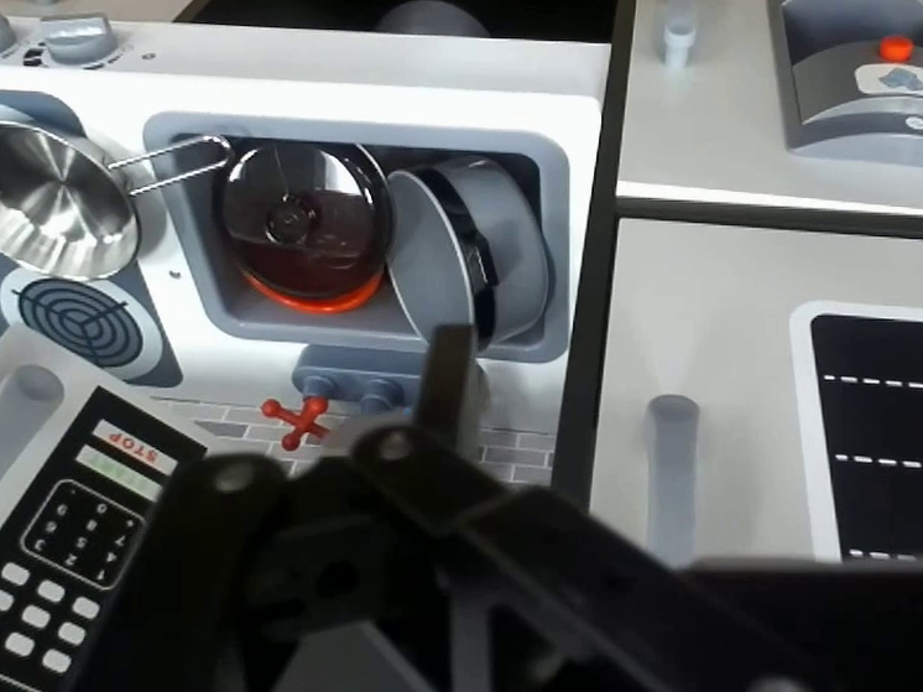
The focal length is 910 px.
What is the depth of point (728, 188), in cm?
43.5
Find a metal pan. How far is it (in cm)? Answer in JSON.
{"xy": [43, 194], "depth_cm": 57.8}
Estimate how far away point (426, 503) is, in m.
0.104
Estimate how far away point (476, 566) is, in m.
0.091
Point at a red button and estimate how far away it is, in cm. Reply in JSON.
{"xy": [896, 46], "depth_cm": 48.4}
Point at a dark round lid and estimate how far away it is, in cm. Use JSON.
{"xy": [307, 211], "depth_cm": 57.8}
